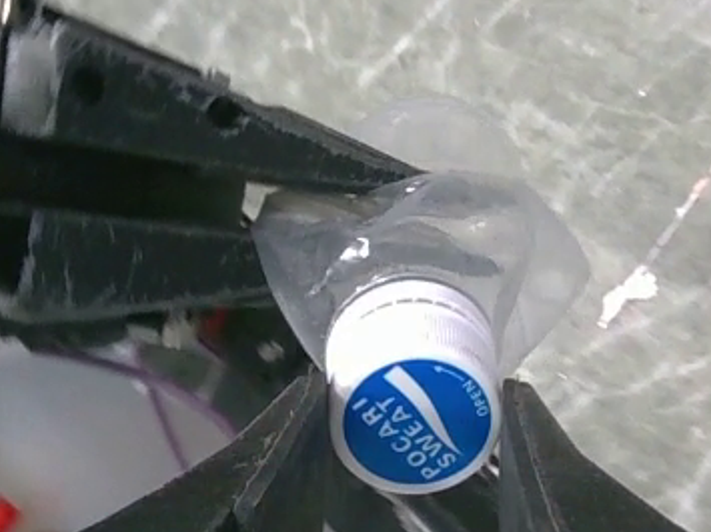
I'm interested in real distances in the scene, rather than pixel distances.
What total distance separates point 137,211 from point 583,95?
11.38 inches

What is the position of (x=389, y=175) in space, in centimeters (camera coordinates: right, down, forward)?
(0.9, -2.2, 21.5)

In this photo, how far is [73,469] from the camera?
2.377ft

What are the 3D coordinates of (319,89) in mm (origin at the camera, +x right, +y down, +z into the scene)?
(-20, -106, 530)

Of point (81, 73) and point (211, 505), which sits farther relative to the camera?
point (81, 73)

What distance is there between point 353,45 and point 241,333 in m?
0.196

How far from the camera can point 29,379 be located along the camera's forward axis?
0.751 metres

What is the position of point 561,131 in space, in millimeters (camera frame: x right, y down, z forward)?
(105, -69, 434)

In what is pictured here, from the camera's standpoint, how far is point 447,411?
0.458ft

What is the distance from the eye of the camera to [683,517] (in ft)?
1.353

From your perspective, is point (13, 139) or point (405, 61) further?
point (405, 61)

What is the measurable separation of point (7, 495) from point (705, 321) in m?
0.638

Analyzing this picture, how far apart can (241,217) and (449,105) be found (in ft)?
0.935

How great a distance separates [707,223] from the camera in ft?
1.285

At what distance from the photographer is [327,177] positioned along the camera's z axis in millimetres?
209

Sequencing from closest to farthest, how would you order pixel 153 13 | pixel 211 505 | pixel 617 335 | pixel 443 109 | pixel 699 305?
pixel 211 505 < pixel 699 305 < pixel 617 335 < pixel 443 109 < pixel 153 13

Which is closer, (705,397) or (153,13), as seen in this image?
(705,397)

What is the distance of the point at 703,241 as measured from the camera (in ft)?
1.291

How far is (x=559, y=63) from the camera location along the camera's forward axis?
431mm

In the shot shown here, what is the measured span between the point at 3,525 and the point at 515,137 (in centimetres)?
57.5

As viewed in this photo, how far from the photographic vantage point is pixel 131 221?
18.9cm

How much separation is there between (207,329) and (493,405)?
463 millimetres

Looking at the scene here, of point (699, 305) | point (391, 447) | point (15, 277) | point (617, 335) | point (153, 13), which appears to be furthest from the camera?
point (153, 13)
